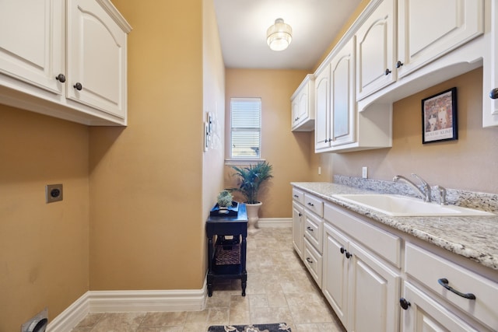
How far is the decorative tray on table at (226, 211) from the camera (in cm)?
190.3
